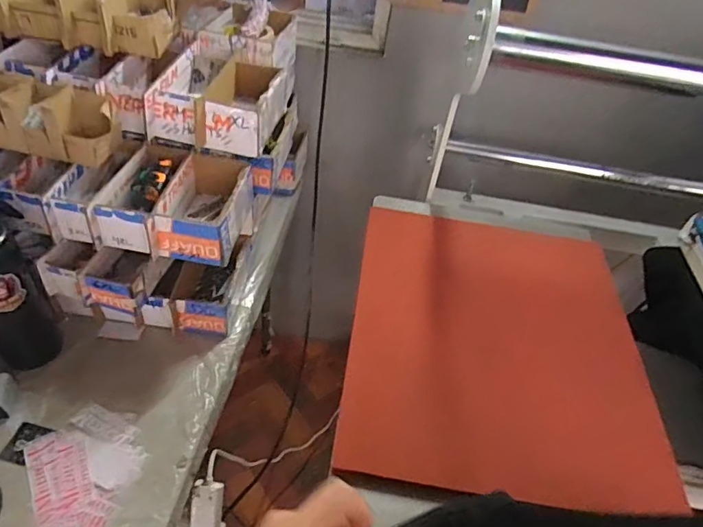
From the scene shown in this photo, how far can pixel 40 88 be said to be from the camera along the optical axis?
2.216 feet

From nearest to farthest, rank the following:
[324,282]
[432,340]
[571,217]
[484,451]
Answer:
[484,451]
[432,340]
[571,217]
[324,282]

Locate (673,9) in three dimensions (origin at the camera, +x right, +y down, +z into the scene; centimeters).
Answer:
(85.3, -67.3, 129.6)

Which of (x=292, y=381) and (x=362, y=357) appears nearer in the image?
(x=362, y=357)

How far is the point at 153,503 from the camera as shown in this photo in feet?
1.99

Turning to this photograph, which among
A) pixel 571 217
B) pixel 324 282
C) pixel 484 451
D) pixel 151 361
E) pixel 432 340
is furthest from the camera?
pixel 324 282

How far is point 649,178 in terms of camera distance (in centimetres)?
102.9

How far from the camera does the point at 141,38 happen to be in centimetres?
71.5

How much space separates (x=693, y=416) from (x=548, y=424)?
1.117 ft

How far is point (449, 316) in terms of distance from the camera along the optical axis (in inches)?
27.42

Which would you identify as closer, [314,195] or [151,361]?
[151,361]

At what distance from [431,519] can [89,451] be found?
51.3 centimetres

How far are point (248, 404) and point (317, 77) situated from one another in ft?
3.27

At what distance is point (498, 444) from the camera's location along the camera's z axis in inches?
23.64

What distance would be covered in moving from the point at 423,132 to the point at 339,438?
75.7cm

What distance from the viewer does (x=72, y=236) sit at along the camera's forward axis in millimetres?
668

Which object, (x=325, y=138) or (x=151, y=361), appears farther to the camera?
(x=325, y=138)

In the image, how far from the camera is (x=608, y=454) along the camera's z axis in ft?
1.93

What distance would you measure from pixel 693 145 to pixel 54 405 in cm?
126.8

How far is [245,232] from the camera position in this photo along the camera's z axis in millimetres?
860

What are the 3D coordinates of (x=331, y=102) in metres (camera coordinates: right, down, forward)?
(-0.045, -0.357, 1.084)

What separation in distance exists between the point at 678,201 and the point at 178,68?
0.96 m

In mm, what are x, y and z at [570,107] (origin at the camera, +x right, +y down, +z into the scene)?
(565, -402, 1257)
